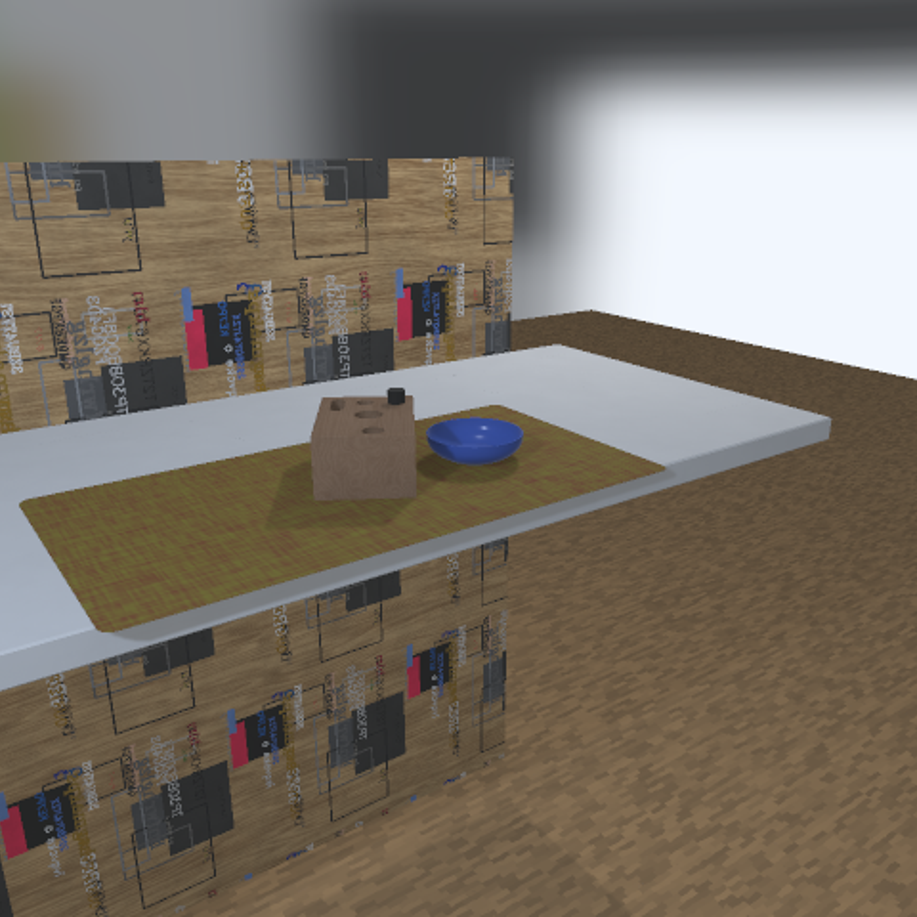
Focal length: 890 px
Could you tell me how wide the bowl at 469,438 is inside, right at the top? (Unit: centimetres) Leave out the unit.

10.2

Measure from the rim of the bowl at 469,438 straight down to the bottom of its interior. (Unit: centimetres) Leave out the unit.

2.5

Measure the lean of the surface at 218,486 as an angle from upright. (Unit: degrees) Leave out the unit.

90

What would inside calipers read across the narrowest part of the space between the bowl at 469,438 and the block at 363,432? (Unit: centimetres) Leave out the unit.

1.3

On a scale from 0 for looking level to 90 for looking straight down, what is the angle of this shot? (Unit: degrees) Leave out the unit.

20

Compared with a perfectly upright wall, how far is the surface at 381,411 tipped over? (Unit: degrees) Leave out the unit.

83

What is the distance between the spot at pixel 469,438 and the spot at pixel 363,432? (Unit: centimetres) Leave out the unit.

17.7

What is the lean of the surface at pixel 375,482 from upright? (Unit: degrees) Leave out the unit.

0

